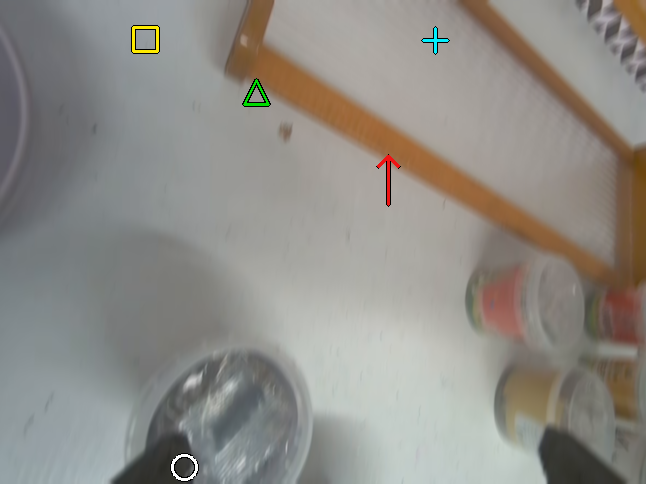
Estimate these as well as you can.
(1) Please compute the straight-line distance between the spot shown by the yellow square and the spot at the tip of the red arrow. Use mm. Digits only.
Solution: 169
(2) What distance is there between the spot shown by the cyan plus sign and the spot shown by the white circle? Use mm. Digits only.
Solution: 360
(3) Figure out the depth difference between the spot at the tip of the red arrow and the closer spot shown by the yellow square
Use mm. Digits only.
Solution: 52
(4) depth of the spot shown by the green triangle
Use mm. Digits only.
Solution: 247
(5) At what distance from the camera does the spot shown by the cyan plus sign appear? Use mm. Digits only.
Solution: 334
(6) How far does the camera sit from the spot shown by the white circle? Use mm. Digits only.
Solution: 95
